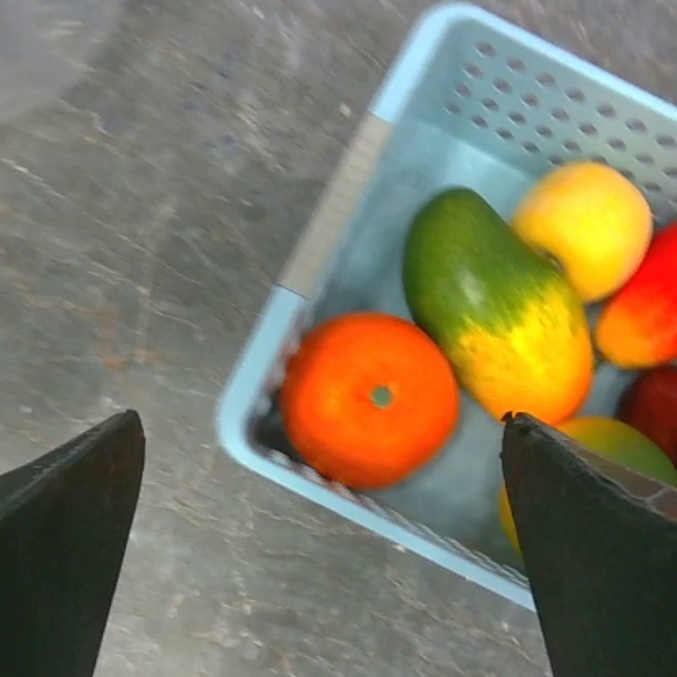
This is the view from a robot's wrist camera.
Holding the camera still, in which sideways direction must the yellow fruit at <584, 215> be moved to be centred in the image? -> Left.
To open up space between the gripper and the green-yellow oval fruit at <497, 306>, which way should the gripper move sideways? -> Left.
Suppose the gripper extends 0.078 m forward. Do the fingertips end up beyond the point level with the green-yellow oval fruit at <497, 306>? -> No.
